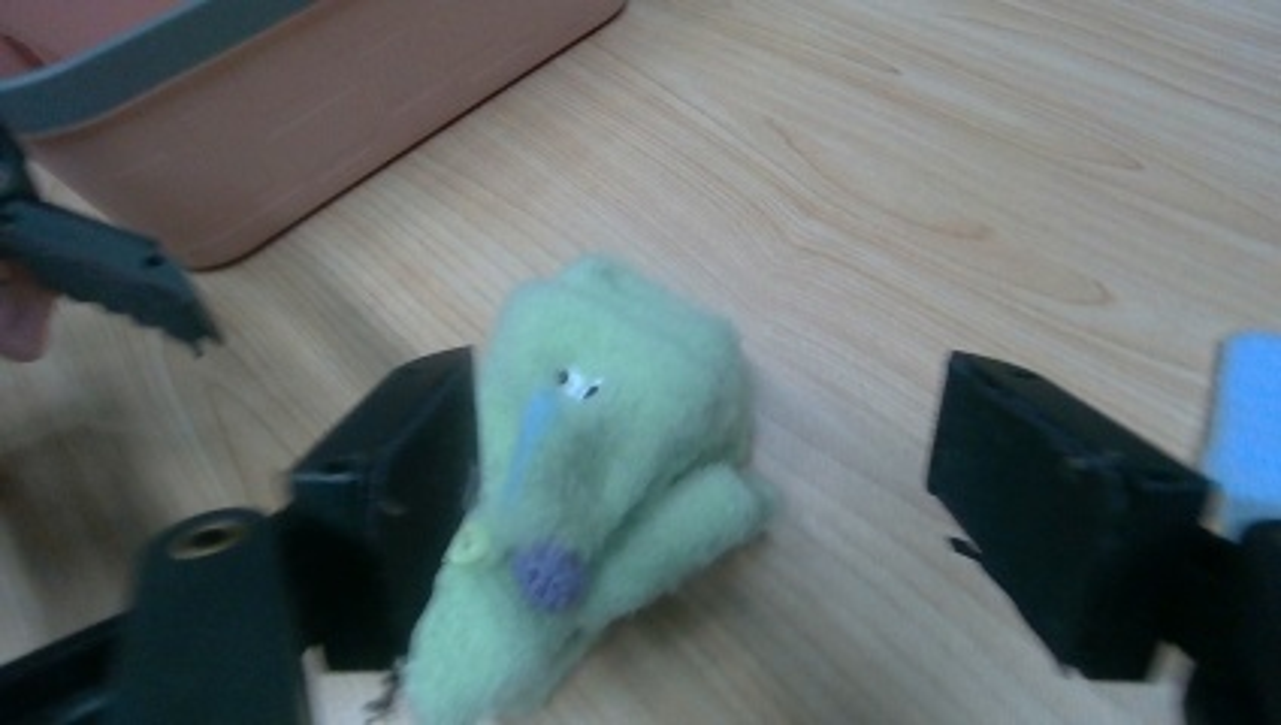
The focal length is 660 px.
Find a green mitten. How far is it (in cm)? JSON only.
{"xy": [614, 502], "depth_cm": 15.5}
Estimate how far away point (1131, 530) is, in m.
0.065
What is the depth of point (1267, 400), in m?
0.181
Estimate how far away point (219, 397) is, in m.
0.228
